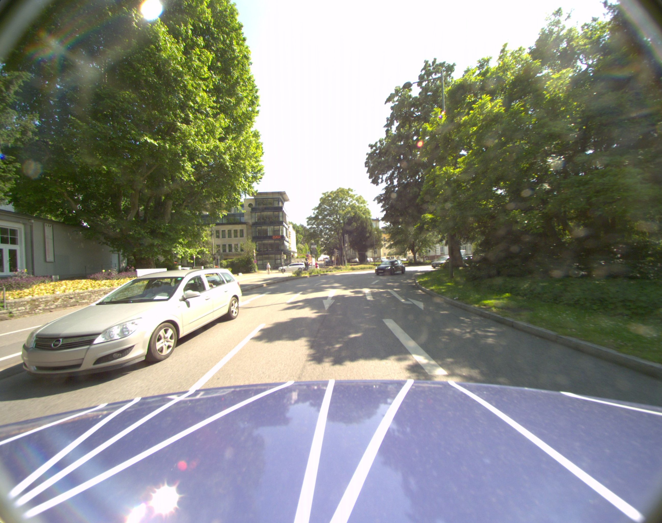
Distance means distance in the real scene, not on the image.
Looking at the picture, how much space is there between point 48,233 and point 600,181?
1258 inches

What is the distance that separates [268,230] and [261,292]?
157 ft

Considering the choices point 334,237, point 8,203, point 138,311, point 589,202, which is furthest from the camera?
point 334,237

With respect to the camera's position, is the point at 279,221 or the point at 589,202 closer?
the point at 589,202

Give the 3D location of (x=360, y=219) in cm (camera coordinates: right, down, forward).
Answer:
(643, -1017, 5315)

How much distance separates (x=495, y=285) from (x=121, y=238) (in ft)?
95.3

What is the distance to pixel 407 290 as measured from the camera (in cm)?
1213

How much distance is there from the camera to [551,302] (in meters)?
6.13

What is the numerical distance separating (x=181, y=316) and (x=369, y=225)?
163ft

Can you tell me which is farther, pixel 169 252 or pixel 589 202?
pixel 169 252

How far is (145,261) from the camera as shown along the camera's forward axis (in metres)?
24.3

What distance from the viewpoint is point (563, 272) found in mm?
7694

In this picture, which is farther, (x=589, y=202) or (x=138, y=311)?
(x=589, y=202)

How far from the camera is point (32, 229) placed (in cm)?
1779

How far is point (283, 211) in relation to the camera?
54.2 metres

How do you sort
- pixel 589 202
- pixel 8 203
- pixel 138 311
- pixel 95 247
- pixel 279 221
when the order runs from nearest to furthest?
pixel 138 311 → pixel 589 202 → pixel 8 203 → pixel 95 247 → pixel 279 221

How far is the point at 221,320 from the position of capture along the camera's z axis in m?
5.96

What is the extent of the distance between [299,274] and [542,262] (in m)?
17.5

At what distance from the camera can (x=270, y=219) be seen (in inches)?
2382

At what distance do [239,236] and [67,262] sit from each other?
112 feet

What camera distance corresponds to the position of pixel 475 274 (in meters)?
10.2

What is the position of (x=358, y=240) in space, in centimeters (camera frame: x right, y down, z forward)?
(590, -531, 5141)

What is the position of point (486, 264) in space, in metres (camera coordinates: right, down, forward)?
(7.11, 0.03, 10.70)
